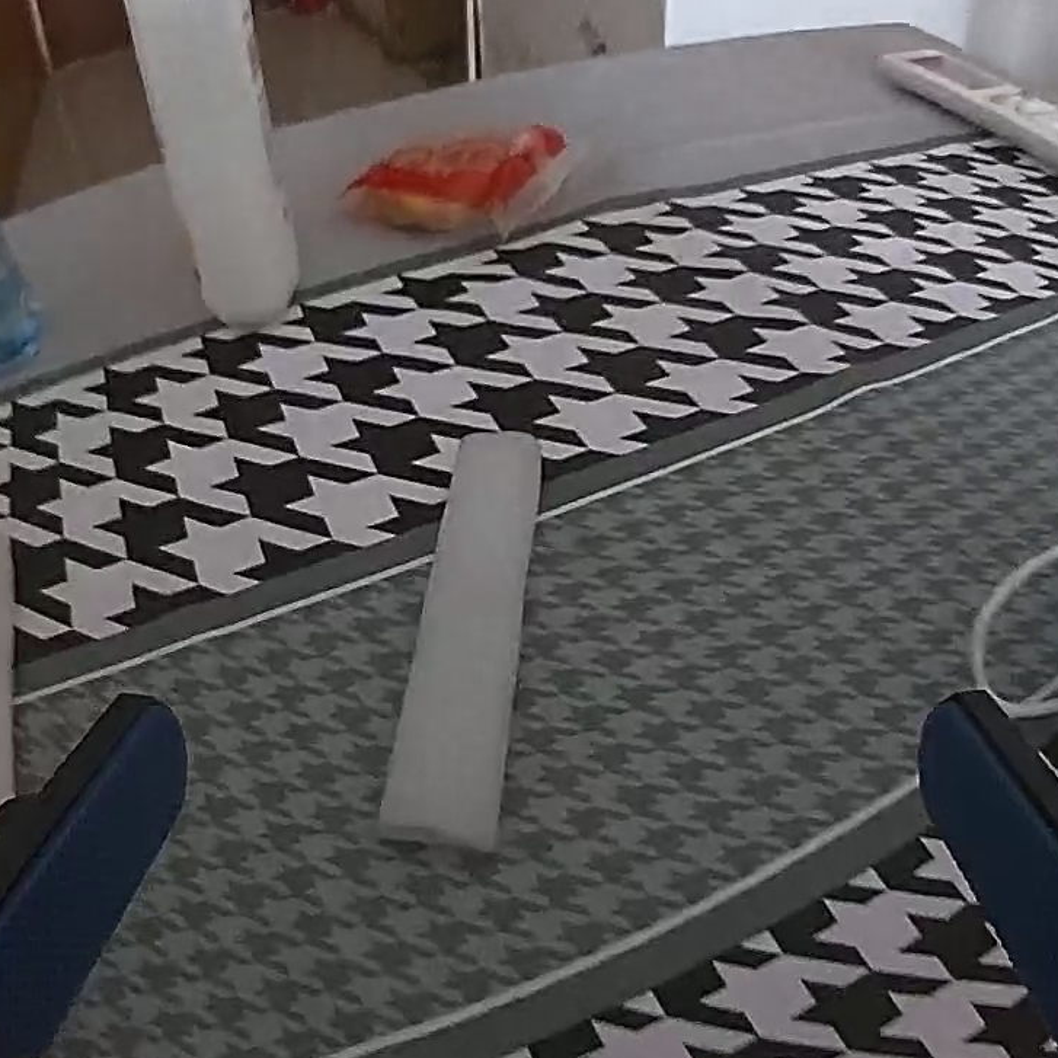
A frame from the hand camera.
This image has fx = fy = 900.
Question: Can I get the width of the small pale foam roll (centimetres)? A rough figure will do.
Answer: 2

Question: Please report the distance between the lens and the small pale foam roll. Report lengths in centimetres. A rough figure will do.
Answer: 17

